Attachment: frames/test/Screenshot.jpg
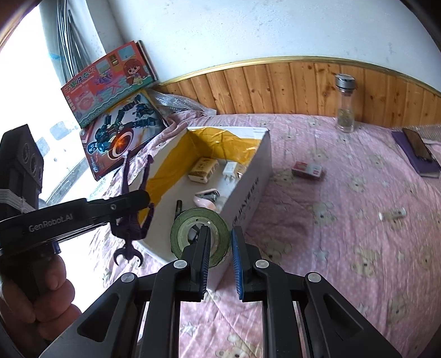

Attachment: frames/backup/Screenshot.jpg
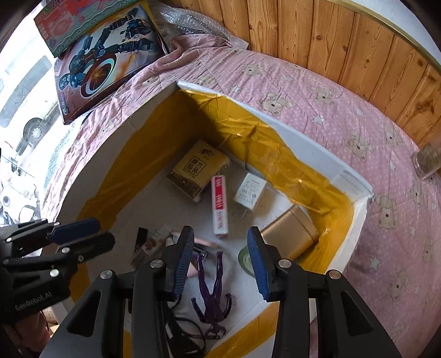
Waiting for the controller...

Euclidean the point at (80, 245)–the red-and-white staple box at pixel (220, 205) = 5.7 inches
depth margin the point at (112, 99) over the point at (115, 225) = 6.9 inches
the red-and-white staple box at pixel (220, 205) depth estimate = 7.4 inches
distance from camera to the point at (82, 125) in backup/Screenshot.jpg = 14.9 inches
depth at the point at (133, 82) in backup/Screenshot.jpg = 15.6 inches
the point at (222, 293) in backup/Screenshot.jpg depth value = 7.1 inches
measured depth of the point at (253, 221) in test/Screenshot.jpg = 12.8 inches
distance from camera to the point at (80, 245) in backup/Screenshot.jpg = 3.6 inches
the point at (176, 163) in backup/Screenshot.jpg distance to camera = 10.0 inches
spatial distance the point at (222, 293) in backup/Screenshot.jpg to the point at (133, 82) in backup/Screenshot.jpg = 21.1 inches
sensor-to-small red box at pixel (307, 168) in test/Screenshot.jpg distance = 14.1 inches
